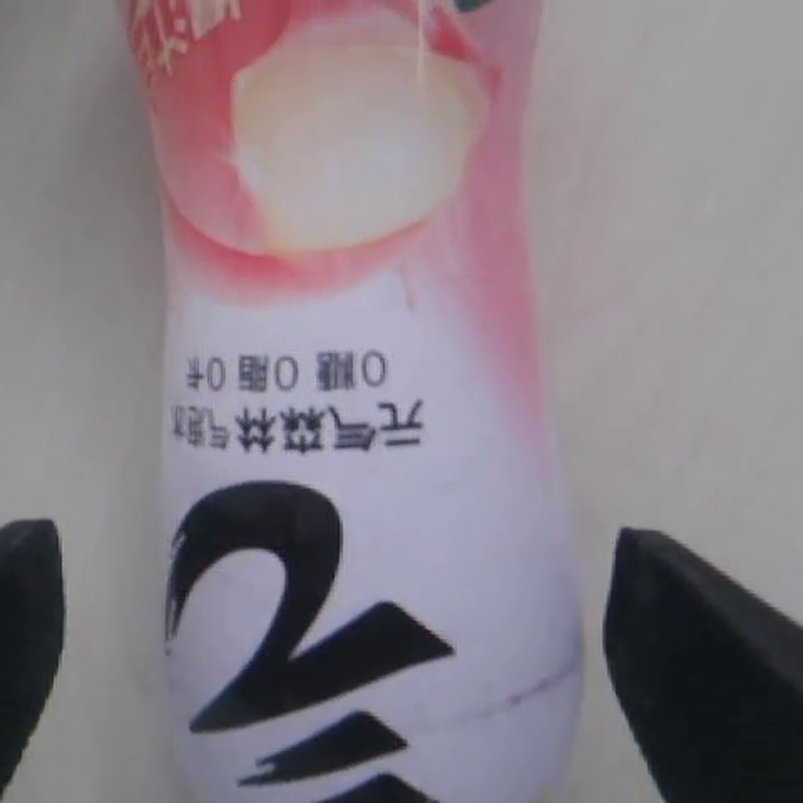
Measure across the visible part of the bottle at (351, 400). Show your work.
Actual size ~ 5.3 cm
Edges: (165, 412), (540, 388)
Size in pixels = sqrt((540 - 165)**2 + (412 - 388)**2) = 376 px
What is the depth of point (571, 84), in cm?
15.6
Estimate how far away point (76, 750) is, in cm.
17.9
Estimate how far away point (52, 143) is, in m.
0.168
